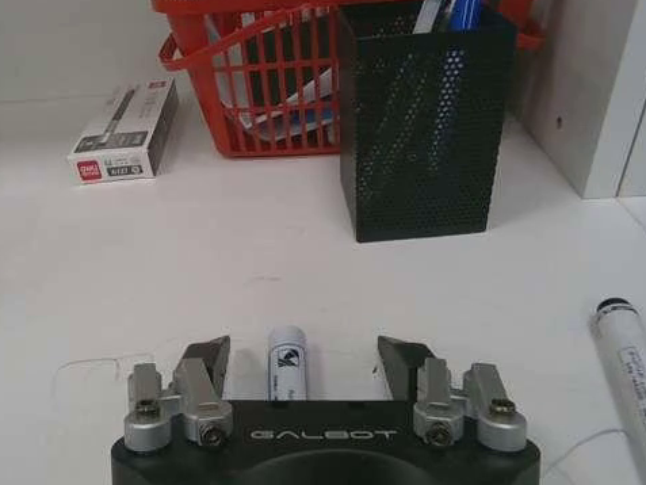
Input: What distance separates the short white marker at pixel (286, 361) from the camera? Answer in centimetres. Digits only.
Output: 21.0
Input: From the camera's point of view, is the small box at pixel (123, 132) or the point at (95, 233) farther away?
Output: small box at pixel (123, 132)
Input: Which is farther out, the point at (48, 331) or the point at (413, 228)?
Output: point at (413, 228)
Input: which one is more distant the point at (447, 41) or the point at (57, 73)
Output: point at (57, 73)
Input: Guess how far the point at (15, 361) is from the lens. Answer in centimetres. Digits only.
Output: 23.4
